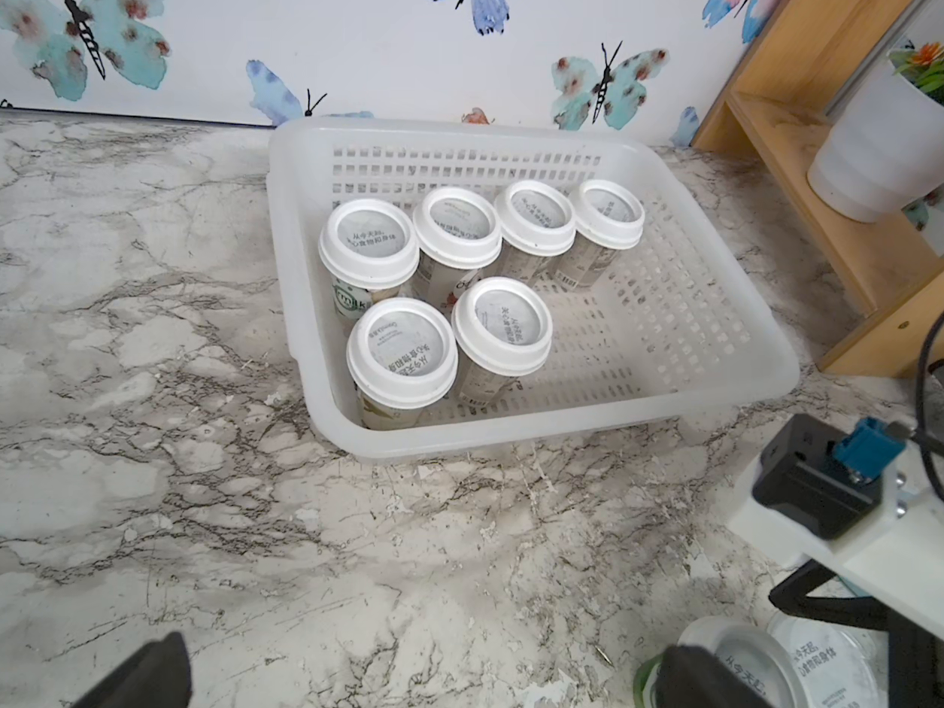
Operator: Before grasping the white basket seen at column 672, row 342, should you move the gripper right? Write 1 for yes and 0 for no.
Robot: 1
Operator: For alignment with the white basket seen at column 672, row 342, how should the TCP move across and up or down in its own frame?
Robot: 20.6 centimetres to the right / 7.2 centimetres down
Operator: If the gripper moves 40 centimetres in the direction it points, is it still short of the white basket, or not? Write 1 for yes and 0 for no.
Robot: 0
